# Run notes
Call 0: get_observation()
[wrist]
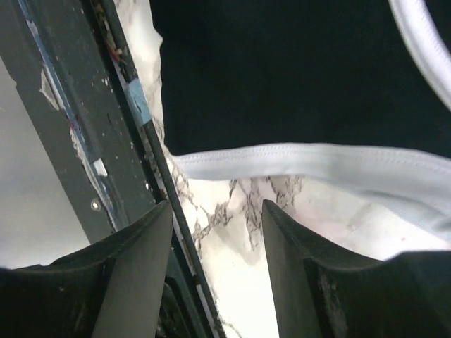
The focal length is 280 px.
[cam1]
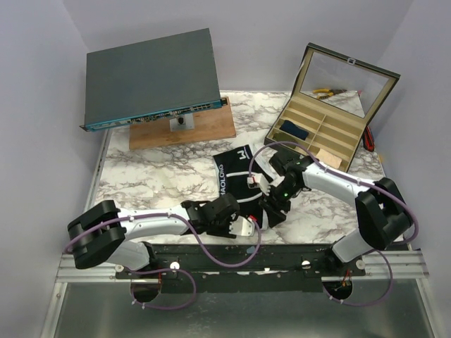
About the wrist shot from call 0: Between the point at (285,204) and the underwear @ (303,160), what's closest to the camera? The closer one is the underwear @ (303,160).
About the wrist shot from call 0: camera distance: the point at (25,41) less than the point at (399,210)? No.
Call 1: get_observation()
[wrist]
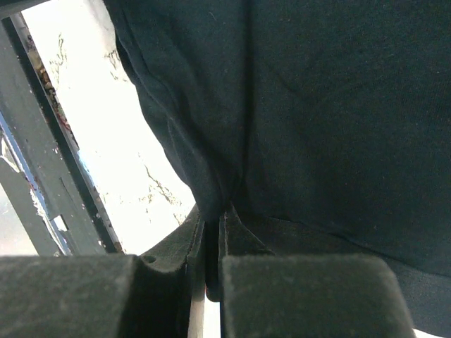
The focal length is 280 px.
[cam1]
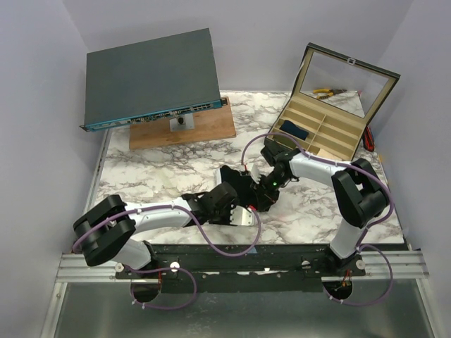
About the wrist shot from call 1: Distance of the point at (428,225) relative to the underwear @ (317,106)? I get 7.2 cm.
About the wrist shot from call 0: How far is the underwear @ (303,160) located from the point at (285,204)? 3.7 cm or so.
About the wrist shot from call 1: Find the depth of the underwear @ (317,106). Its depth is about 12.7 cm.
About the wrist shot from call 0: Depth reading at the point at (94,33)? Roughly 20.2 cm from the viewpoint.
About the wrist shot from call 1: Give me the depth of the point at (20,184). I'd estimate 26.9 cm.
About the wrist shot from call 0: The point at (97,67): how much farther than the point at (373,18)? Around 9.6 cm deeper.
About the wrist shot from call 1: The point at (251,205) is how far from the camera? Estimated at 15.8 cm.
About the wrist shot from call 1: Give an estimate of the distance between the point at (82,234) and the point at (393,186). It comes to 25.4 cm.
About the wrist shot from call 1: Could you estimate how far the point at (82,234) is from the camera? Somewhere near 25.7 cm.
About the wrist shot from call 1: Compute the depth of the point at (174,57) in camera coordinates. Its depth is about 14.1 cm.
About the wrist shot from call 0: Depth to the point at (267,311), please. About 22.4 cm from the camera.
